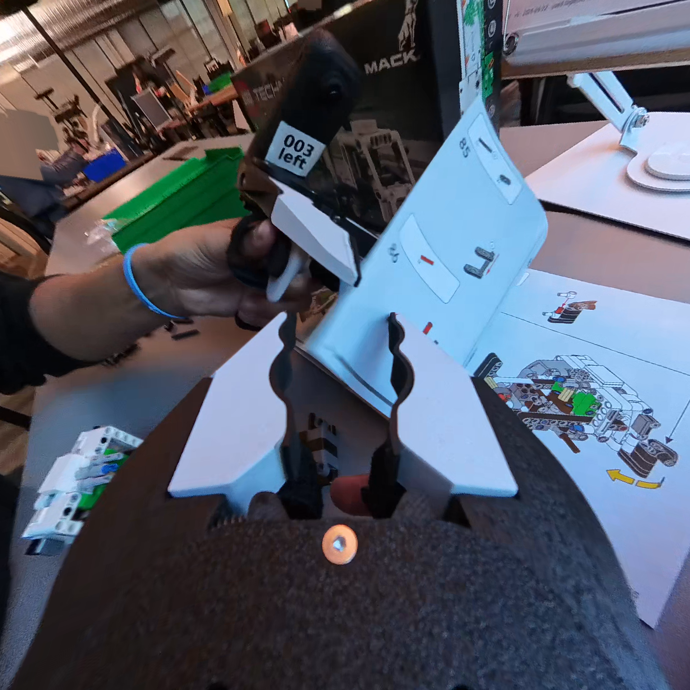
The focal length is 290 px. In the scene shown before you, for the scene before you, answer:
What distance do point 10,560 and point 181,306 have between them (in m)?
0.282

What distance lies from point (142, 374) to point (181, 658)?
407 mm

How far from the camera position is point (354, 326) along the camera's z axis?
5.26 inches

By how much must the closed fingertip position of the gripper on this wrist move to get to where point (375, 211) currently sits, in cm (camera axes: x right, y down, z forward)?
(3.8, -14.5, 19.5)

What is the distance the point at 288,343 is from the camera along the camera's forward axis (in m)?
0.119

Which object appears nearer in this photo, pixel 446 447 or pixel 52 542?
pixel 446 447

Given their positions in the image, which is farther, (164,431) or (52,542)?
(52,542)

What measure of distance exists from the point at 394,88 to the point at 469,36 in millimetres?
55

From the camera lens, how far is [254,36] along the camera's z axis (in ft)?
16.303

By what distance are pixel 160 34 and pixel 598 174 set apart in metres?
7.564

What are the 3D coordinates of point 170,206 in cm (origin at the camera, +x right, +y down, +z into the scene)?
(-30.3, -24.1, 50.4)

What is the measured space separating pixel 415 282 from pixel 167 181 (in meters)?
0.740

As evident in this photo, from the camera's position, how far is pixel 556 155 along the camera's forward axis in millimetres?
334

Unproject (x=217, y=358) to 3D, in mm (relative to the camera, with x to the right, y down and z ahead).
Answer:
(-148, 15, 335)

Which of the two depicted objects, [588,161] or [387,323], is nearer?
[387,323]

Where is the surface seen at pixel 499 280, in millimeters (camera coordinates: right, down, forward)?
(90, -37, 169)

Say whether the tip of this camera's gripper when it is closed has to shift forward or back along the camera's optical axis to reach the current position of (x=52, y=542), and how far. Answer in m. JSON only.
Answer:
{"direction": "forward", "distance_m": 0.045}

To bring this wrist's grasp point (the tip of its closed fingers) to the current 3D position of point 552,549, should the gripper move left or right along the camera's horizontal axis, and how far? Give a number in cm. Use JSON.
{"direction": "right", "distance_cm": 3.8}

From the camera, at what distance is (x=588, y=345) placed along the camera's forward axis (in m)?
0.191

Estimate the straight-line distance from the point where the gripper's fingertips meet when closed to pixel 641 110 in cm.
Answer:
37.2

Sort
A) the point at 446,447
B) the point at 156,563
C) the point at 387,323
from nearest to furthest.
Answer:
the point at 156,563 < the point at 446,447 < the point at 387,323

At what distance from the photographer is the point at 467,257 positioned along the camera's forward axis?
15.9 cm

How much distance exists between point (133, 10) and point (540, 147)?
24.668 feet

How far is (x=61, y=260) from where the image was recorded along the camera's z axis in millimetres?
852

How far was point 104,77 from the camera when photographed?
4.612 m

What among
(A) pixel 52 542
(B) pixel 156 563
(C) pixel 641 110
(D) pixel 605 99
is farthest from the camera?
(C) pixel 641 110

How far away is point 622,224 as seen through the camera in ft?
0.795
